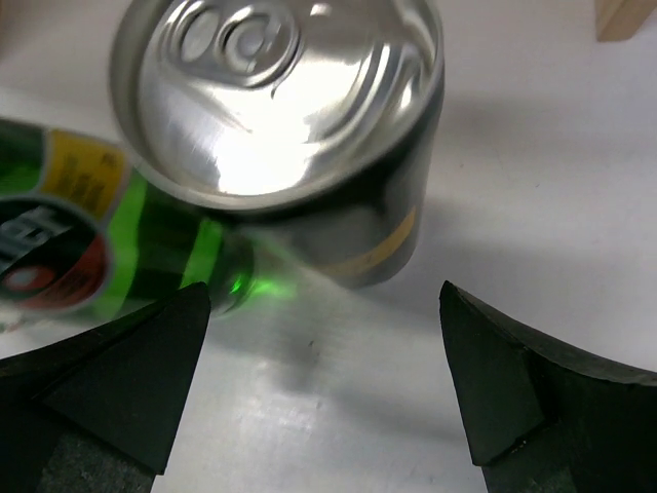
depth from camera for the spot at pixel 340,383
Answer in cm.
19.6 cm
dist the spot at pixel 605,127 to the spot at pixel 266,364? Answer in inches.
8.0 in
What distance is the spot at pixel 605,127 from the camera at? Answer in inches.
7.7 in
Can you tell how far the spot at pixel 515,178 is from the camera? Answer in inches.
7.8 in
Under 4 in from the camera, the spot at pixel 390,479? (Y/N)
N
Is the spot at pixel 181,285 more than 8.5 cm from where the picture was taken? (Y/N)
Y
